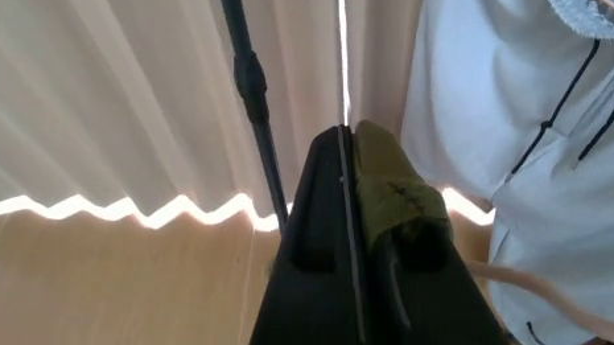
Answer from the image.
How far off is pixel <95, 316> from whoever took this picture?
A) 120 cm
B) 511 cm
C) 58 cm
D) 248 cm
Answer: A) 120 cm
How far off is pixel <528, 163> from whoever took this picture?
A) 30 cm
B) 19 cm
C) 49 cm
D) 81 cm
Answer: C) 49 cm
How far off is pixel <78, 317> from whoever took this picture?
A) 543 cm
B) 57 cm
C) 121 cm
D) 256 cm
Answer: C) 121 cm
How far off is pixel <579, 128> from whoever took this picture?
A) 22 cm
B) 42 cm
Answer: B) 42 cm
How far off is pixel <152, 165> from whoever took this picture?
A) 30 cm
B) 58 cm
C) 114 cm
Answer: C) 114 cm
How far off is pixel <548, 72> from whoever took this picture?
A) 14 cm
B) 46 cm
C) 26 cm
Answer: B) 46 cm
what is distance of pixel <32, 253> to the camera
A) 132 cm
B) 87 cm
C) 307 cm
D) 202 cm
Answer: A) 132 cm
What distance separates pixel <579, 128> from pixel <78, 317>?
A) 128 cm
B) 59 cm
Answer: A) 128 cm
